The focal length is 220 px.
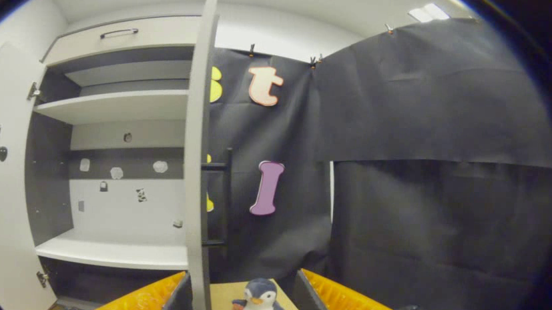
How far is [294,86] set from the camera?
45.79 inches

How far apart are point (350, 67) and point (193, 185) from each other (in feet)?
3.44

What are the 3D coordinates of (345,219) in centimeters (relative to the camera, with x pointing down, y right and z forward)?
(33.3, 34.6, 96.1)

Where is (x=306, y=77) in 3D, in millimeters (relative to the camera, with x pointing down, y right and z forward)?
(-524, 195, 1199)

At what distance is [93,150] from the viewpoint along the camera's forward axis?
549 mm

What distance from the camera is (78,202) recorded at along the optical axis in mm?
499

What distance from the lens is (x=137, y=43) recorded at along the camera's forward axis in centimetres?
40.1

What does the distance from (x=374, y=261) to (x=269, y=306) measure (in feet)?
1.72

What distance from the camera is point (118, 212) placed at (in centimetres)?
56.3

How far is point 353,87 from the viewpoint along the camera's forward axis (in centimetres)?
94.1

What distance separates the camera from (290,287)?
3.344 feet

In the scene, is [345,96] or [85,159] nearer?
[85,159]

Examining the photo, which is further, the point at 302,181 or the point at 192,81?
the point at 302,181

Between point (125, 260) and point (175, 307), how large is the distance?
450 millimetres

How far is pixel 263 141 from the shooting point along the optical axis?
1.05 metres

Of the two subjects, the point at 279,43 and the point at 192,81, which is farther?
the point at 279,43

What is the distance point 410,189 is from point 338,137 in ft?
1.47
